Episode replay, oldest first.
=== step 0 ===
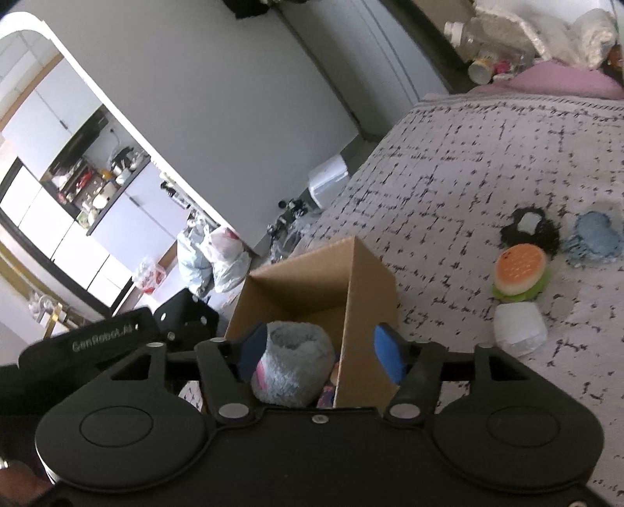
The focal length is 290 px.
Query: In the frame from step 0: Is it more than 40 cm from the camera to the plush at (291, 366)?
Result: No
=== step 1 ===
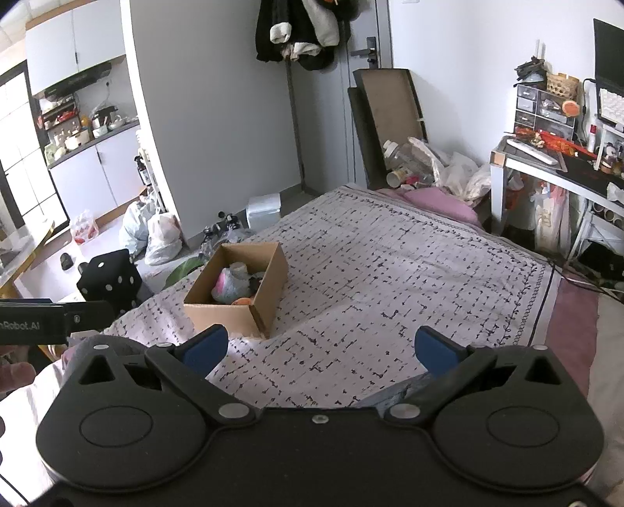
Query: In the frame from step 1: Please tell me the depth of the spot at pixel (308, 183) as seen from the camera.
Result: 206.9 cm
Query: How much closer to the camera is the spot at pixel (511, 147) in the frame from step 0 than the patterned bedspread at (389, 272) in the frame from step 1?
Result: 31.9 cm
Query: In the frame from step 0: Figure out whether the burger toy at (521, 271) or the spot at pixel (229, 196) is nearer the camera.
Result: The burger toy at (521, 271)
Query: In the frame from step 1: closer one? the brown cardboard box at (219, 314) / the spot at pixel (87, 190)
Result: The brown cardboard box at (219, 314)
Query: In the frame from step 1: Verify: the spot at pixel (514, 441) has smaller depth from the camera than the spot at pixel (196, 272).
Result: Yes
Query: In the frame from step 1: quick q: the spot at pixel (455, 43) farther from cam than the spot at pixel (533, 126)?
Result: Yes
